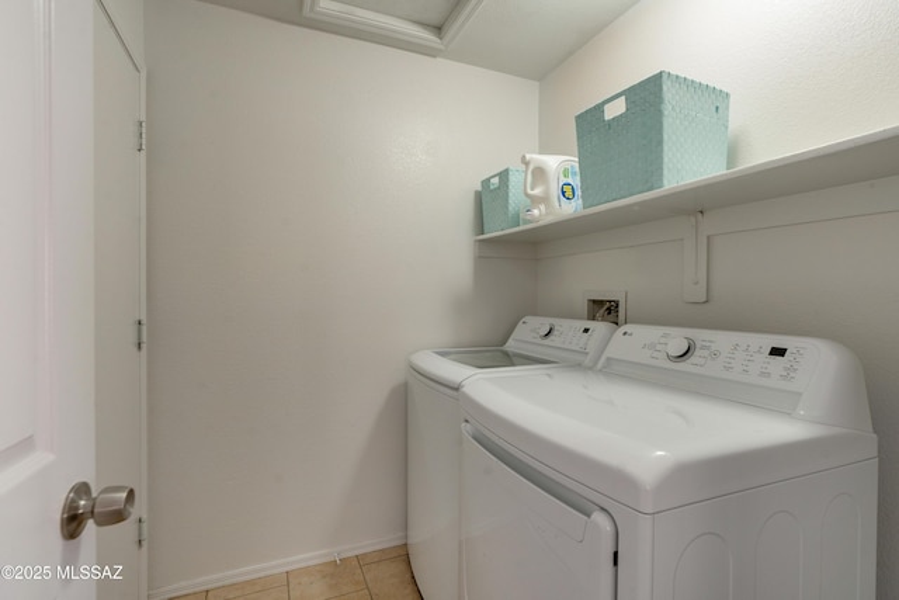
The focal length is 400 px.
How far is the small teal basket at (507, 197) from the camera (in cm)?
181.4
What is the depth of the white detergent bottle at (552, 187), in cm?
161.7
